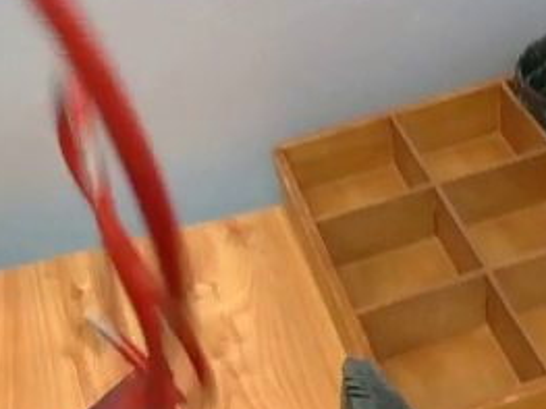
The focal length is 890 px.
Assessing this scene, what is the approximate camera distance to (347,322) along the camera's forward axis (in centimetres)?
50.3

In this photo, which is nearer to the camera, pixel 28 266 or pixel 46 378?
pixel 46 378

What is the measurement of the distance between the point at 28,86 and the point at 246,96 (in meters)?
0.152

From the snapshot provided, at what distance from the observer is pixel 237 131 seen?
2.193 feet

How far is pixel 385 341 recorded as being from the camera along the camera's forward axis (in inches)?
20.60

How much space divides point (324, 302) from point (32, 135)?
23.3 centimetres

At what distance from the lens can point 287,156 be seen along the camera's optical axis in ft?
2.085

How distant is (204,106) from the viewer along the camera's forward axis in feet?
2.126

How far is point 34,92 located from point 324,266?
23.2 centimetres

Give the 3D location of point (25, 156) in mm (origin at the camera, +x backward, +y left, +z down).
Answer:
(-633, 173, -33)

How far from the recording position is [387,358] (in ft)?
1.744

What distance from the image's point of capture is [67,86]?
1.914ft

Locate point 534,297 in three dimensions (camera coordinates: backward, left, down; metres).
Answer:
(-0.536, -0.159, 0.057)

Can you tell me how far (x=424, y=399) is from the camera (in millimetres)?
506

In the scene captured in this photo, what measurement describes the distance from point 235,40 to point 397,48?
0.125 m

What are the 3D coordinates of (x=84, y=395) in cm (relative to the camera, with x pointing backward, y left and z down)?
(-53.4, 11.4, 11.5)

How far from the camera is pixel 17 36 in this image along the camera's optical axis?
1.904ft

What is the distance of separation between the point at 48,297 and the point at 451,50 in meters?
0.346

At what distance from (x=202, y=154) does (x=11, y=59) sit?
155 millimetres
